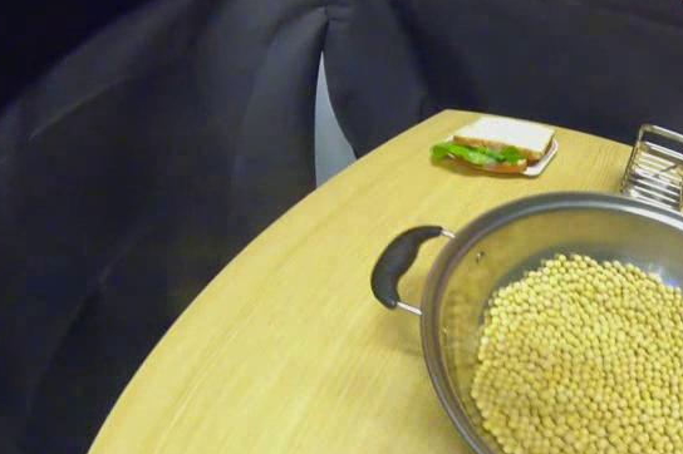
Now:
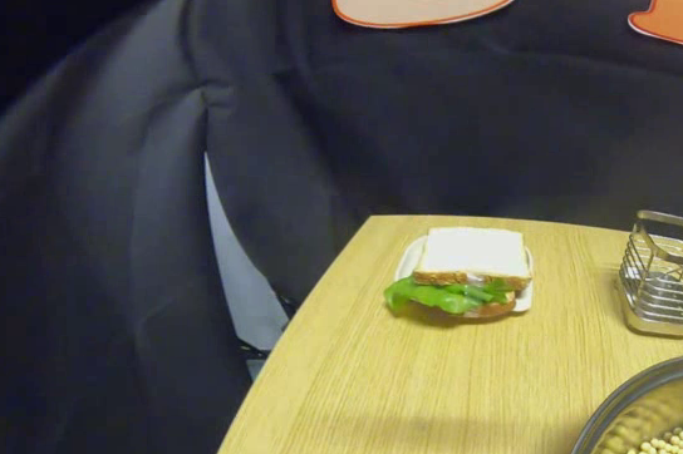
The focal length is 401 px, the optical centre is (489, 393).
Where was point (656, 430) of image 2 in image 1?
[587, 247]
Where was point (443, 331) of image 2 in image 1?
[465, 177]
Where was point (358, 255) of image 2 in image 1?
[424, 129]
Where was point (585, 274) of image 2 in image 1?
[601, 169]
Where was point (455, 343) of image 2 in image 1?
[469, 183]
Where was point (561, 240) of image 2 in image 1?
[594, 146]
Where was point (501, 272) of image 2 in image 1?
[519, 145]
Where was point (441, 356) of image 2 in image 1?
[455, 188]
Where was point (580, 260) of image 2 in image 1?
[602, 161]
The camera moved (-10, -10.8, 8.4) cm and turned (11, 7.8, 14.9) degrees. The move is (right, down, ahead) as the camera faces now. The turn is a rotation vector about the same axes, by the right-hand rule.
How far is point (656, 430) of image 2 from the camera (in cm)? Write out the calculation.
Match in image 1: (587, 247)
Lens distortion: too large to triangulate
Depth by eye ≈ 23.2 cm
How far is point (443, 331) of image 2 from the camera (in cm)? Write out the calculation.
Match in image 1: (465, 177)
Lens distortion: too large to triangulate
Depth by eye ≈ 32.0 cm
